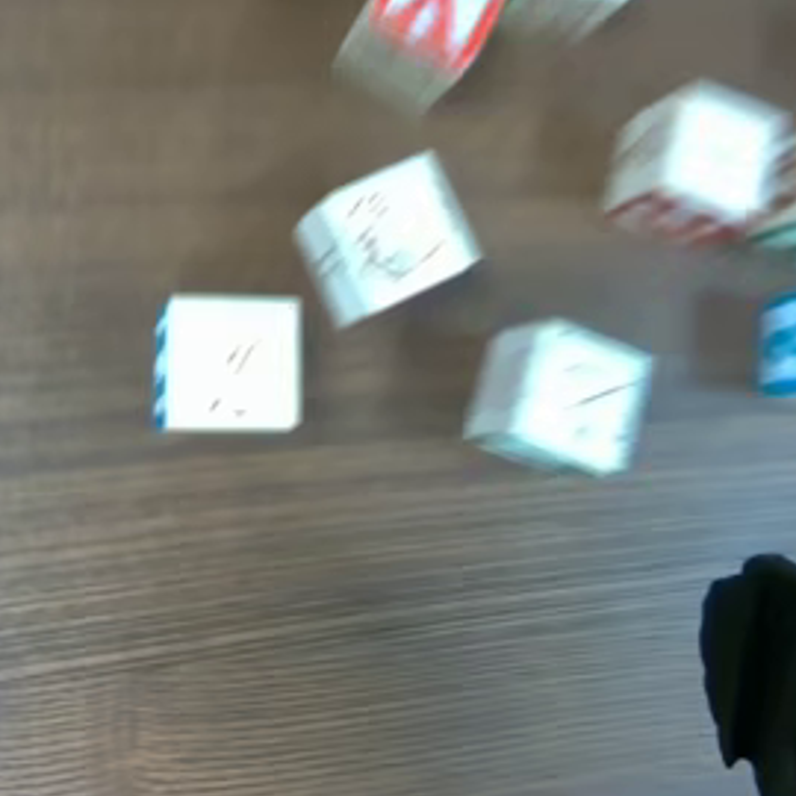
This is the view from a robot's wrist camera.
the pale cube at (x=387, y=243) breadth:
4 cm
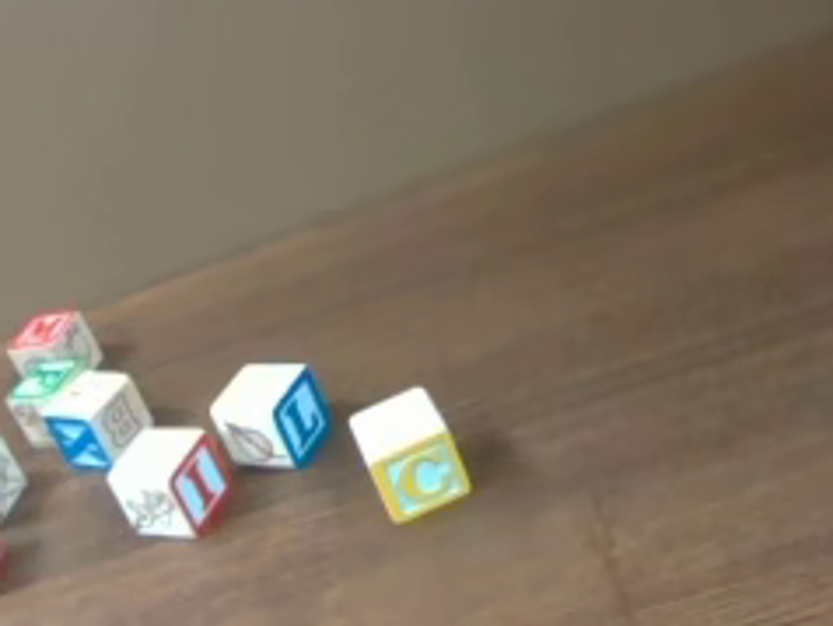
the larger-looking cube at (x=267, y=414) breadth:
5 cm
